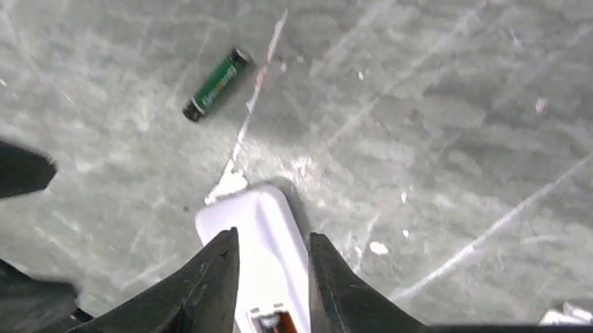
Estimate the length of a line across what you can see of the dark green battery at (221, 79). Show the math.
Real size ≈ 4.4 cm
Opposite edges: (188, 118), (245, 52)
Apparent size = sqrt((245 - 188)^2 + (118 - 52)^2) = 87 px
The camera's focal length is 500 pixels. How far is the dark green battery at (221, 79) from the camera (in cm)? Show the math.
Depth = focal length * real size / apparent size = 500 * 4.4 / 87 = 25.3 cm
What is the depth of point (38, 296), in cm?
13.9
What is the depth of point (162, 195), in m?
0.275
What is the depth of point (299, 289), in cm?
24.0
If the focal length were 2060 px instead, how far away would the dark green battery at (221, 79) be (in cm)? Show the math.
Depth = focal length * real size / apparent size = 2060 * 4.4 / 87 = 104.2 cm
